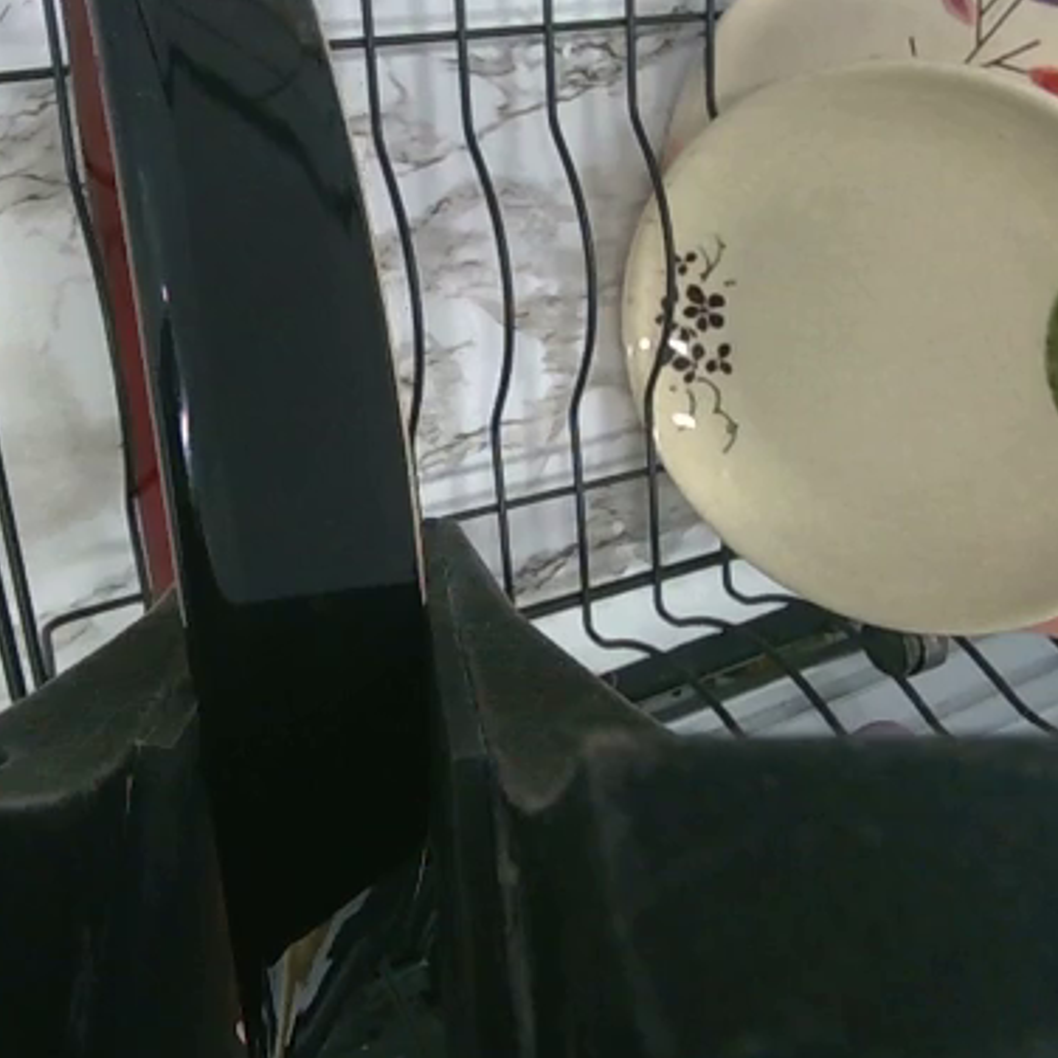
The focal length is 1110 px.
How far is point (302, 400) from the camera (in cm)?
9.5
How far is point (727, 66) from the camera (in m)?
0.318
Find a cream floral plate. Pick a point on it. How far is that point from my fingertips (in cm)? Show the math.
Where the fingertips would meet: pixel (347, 549), depth ≈ 14.9 cm
Cream floral plate: pixel (927, 355), depth ≈ 28.6 cm
Ahead = object depth - fingertip depth = 28.6 - 14.9 = 13.7 cm
Right of the fingertips ≈ 14.5 cm
Down from the fingertips ≈ -3.2 cm
Straight-line distance = √(ahead² + right² + down²) = √(13.7² + 14.5² + (-3.2)²) = 20.2 cm
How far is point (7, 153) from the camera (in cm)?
27.3
